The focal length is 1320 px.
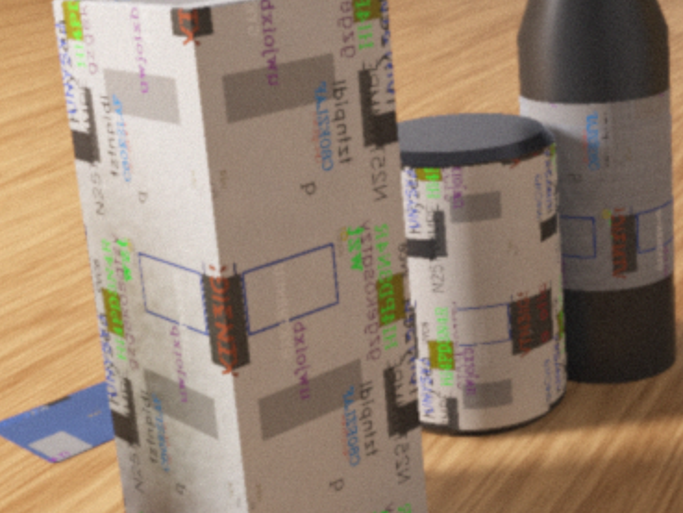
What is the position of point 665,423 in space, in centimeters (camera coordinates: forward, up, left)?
(49.2, -6.2, -12.1)

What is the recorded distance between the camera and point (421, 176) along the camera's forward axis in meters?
0.465

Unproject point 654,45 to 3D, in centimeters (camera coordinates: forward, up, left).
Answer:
(49.6, 8.0, -11.9)

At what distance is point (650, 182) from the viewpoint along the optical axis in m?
0.509

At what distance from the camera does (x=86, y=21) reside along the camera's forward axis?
0.368 metres

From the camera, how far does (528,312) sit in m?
0.483

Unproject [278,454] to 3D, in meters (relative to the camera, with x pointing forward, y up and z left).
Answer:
(0.372, -0.055, 0.017)

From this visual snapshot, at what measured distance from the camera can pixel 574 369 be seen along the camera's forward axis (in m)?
0.533

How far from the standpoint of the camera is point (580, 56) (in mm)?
492

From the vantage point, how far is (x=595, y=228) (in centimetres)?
51.1

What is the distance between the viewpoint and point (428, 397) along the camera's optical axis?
49.2 centimetres

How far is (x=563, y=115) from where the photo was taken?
502mm
